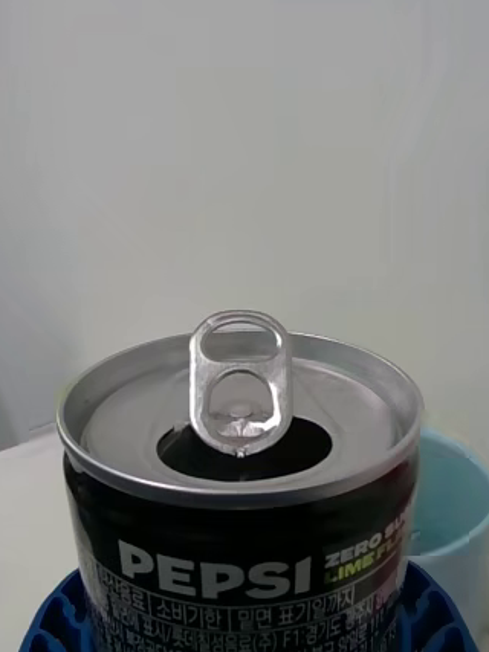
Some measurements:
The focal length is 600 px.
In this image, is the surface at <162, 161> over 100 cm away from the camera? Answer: no
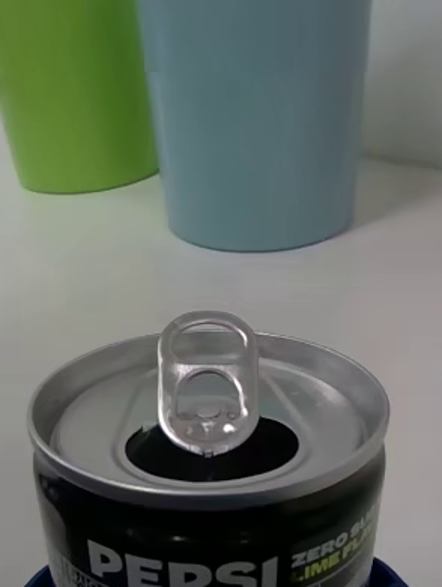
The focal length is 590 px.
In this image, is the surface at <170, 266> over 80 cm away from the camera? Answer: no
